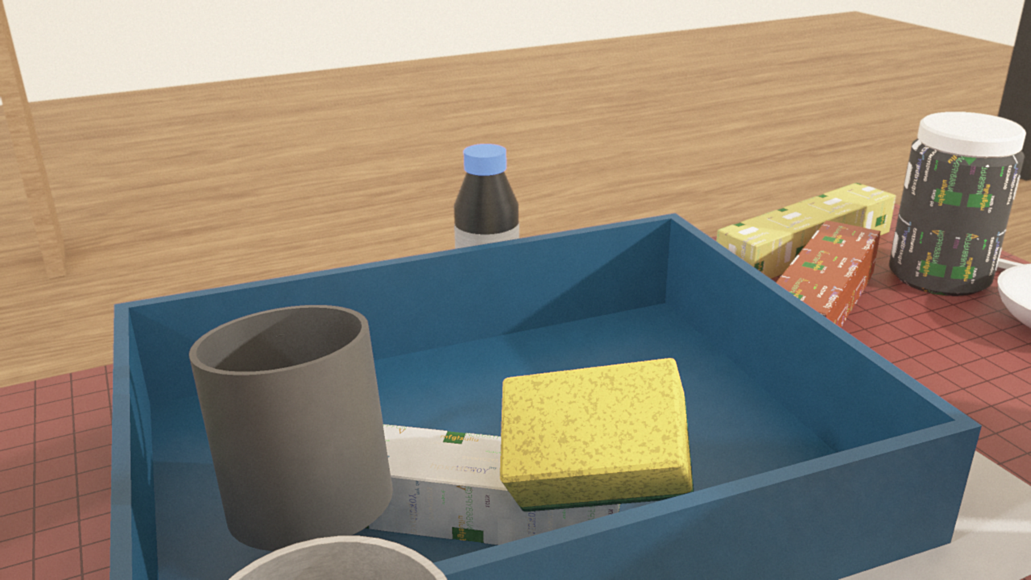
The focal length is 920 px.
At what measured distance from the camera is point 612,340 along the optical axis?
67.5cm

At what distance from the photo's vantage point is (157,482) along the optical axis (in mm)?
534

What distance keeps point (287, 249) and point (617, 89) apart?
2.189 m

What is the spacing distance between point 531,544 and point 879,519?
18.8 cm

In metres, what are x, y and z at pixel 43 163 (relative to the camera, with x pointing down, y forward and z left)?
(-0.370, 2.702, 1.385)

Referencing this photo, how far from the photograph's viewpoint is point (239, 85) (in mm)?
4583

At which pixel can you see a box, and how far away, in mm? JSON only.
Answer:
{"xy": [801, 224], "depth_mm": 779}

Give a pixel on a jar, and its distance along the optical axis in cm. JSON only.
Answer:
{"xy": [956, 202], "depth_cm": 70.1}

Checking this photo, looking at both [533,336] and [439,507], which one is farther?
[533,336]

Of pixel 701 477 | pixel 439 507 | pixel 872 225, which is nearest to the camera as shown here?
pixel 439 507

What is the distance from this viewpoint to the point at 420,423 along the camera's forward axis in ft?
1.914

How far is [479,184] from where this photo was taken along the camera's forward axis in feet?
2.130

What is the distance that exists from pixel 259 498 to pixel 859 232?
543 mm

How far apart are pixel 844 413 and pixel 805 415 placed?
39mm

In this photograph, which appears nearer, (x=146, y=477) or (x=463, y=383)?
(x=146, y=477)

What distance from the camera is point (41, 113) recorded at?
416.4 cm

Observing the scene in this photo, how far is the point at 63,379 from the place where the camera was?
0.641 m

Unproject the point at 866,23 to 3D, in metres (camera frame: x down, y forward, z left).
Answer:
(-1.682, 5.824, -2.217)

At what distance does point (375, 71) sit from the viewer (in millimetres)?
4825
